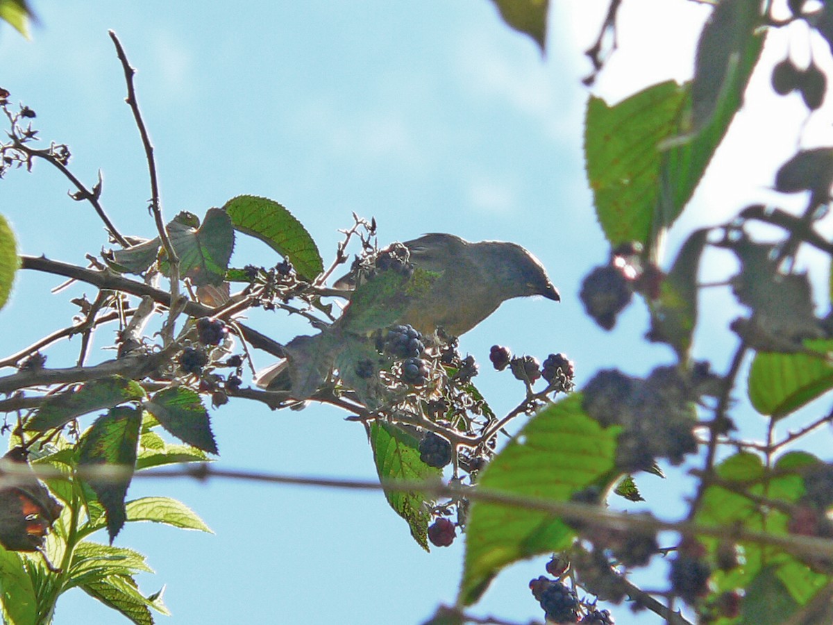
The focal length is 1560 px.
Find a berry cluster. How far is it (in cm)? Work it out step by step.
Position in the image: (645, 414)
Opposite edges: (587, 383), (696, 441)
Size in the image = √((696 − 587)² + (441 − 383)²) = 123 px
Real size ≈ 3.5 cm
Distance from the camera = focal length × real size / size in the image = 1560 × 3.5 / 123 = 44.4 cm
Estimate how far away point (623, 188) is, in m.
0.524
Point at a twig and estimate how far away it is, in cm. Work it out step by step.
Position in the image: (155, 187)
Opposite edges: (112, 32), (172, 340)
Size in the image = √((172 − 112)² + (340 − 32)²) = 314 px
Real size ≈ 15.9 cm
Distance from the camera = focal length × real size / size in the image = 1560 × 15.9 / 314 = 79.0 cm
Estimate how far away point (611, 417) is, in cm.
45.4
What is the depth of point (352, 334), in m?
0.841
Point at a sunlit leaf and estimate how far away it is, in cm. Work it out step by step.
Position in the image: (540, 475)
Opposite edges: (461, 598), (588, 417)
Size in the image = √((588 − 461)² + (598 − 417)²) = 221 px
Real size ≈ 7.3 cm
Distance from the camera = focal length × real size / size in the image = 1560 × 7.3 / 221 = 51.5 cm
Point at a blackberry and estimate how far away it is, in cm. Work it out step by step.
Position in the image: (605, 295)
Opposite edges: (603, 328), (607, 265)
Size in the image = √((607 − 603)² + (328 − 265)²) = 63 px
Real size ≈ 1.9 cm
Distance from the camera = focal length × real size / size in the image = 1560 × 1.9 / 63 = 47.0 cm
